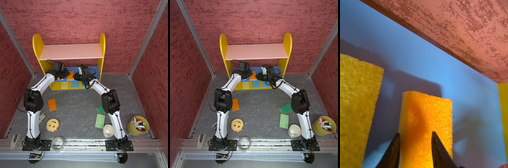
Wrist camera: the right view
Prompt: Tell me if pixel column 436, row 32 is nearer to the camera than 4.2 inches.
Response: No.

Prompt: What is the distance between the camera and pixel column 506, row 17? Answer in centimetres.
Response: Close to 17.3 centimetres.

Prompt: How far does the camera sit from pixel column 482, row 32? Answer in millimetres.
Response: 207 millimetres or so.

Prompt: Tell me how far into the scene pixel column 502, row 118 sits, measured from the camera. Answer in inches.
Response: Close to 11.5 inches.

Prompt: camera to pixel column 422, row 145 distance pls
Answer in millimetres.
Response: It's about 97 millimetres away.

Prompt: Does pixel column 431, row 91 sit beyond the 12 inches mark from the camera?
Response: No.

